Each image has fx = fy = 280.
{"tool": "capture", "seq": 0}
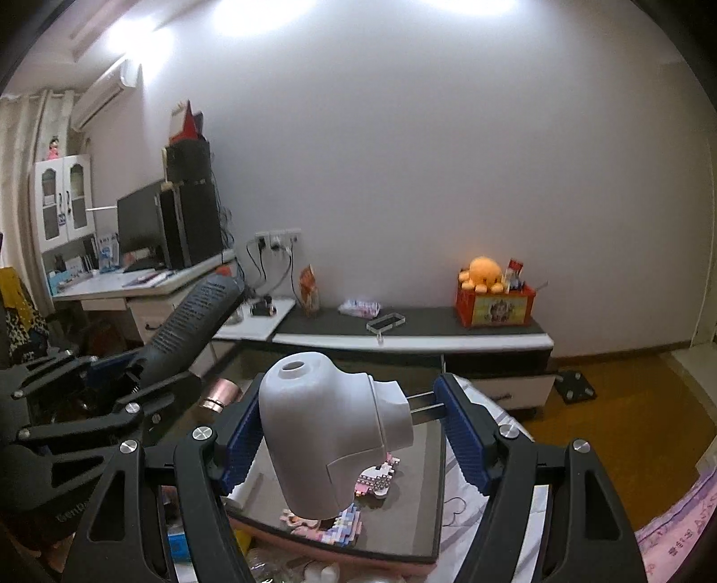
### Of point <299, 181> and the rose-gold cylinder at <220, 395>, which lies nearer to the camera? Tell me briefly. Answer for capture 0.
The rose-gold cylinder at <220, 395>.

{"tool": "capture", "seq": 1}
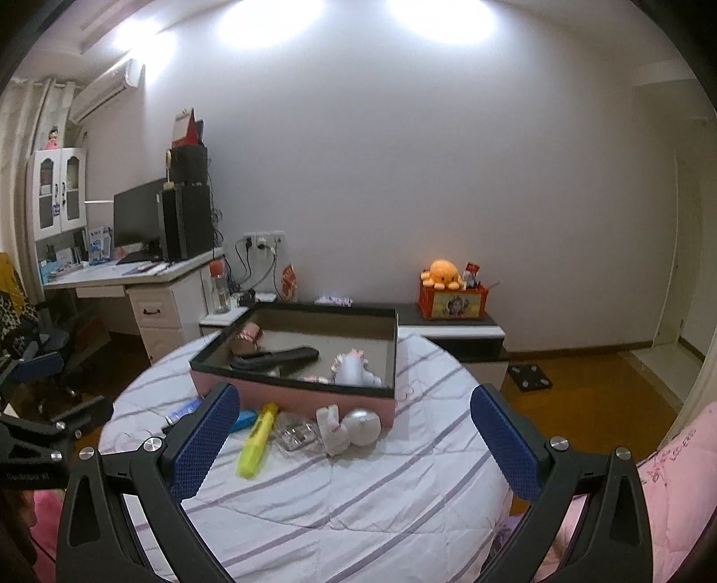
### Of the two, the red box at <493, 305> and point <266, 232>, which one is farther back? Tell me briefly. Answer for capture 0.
Farther: point <266, 232>

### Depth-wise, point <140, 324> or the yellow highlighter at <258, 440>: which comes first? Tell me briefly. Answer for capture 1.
The yellow highlighter at <258, 440>, it seems.

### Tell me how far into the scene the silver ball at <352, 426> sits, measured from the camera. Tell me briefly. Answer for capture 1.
I'd say 10.4 inches.

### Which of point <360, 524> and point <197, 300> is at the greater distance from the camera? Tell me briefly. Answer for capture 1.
Point <197, 300> is the more distant one.

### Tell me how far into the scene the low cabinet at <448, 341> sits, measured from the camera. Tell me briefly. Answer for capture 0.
The depth is 39.3 inches.

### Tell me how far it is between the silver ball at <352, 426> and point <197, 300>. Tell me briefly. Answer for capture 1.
I'd say 46.6 inches.

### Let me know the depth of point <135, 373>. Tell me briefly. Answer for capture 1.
Maybe 55.6 inches.

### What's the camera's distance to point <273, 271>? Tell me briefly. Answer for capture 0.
The camera is 52.1 inches from point <273, 271>.

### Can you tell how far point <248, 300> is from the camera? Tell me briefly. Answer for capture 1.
About 52.4 inches from the camera.

